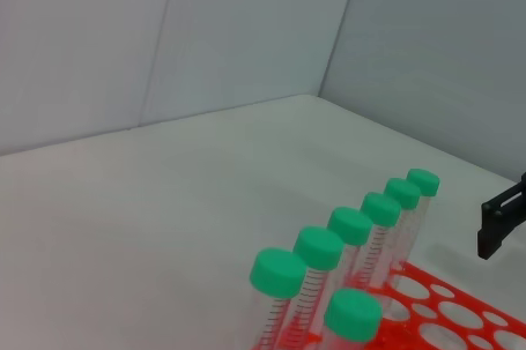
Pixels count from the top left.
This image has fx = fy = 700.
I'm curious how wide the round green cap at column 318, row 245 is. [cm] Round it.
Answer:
2 cm
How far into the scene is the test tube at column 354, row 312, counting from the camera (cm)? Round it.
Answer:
25 cm
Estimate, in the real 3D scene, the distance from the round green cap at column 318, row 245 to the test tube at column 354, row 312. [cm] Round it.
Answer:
5 cm
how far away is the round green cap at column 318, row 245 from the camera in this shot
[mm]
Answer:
299 mm
